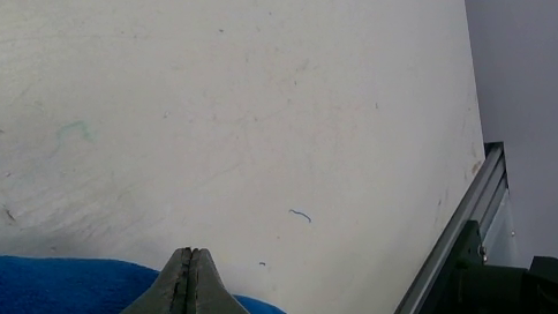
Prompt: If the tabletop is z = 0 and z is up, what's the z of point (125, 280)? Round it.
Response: Its height is 0.03 m.

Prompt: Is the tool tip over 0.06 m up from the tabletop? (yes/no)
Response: No.

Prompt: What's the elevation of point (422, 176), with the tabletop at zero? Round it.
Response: Its height is 0.00 m.

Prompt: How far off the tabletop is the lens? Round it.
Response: The camera is at 0.15 m.

